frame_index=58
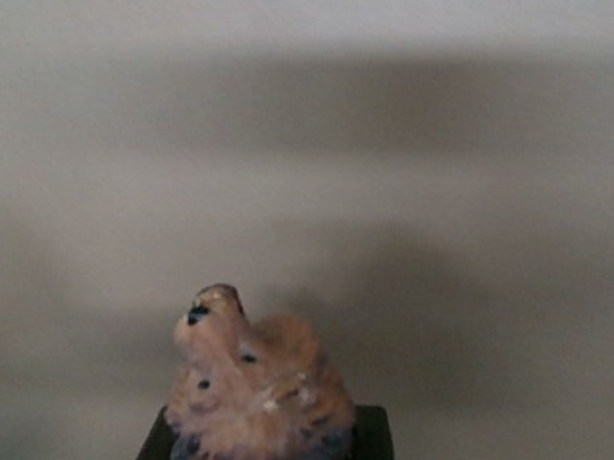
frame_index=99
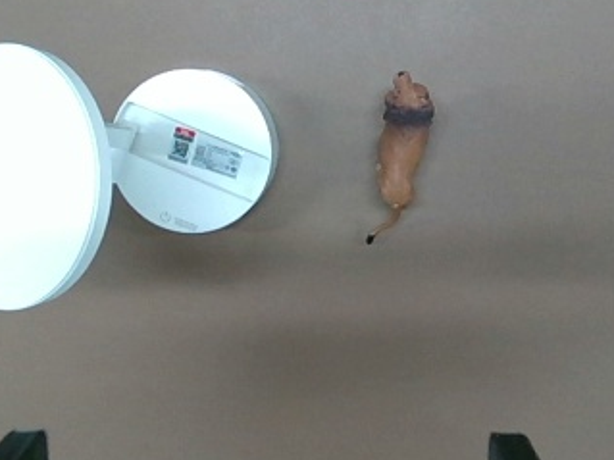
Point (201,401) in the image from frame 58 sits 5.4 inches from the camera.
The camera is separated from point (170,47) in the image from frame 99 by 21.5 inches.
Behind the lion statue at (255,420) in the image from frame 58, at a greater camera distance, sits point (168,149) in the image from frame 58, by 3.7 inches.
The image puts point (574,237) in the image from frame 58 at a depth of 8.6 inches.
